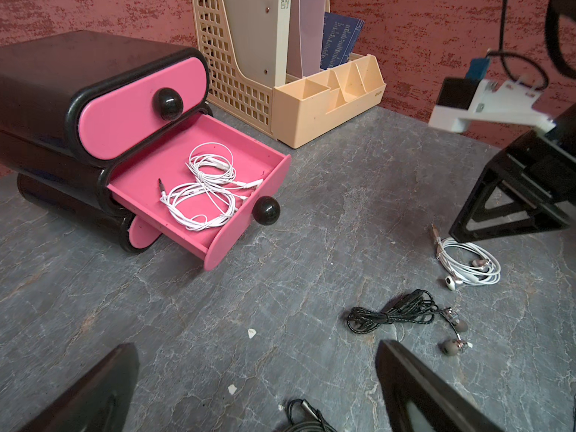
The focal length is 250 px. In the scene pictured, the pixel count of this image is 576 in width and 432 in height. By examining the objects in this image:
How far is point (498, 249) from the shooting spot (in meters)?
0.370

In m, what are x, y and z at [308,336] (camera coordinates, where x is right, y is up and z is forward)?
(0.018, -0.113, 0.259)

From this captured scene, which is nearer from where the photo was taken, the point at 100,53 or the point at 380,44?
the point at 100,53

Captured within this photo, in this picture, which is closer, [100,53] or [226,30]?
[100,53]

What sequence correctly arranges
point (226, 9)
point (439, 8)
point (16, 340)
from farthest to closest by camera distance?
point (439, 8) → point (226, 9) → point (16, 340)

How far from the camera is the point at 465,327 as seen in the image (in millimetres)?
278

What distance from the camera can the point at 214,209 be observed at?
10.83 inches

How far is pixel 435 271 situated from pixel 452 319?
0.209 feet

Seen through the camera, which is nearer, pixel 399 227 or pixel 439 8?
pixel 399 227

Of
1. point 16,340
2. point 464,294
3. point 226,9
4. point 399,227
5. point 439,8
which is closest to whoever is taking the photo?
point 16,340

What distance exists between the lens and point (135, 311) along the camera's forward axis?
0.824ft

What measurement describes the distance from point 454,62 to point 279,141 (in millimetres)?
423

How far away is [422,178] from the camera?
468 millimetres

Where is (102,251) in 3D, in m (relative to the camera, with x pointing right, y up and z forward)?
(-0.238, -0.042, 0.296)

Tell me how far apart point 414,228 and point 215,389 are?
31.7 centimetres

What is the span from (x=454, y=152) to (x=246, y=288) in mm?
490

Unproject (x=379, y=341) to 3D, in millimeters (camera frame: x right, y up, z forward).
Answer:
(88, -116, 266)

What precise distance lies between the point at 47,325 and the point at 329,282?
304 mm

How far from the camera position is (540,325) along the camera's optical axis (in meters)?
0.300

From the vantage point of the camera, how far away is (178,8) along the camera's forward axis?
19.24 inches

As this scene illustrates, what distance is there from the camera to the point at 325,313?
27.8 cm

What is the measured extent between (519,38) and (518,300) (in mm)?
480

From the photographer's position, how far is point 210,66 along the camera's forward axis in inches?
21.98
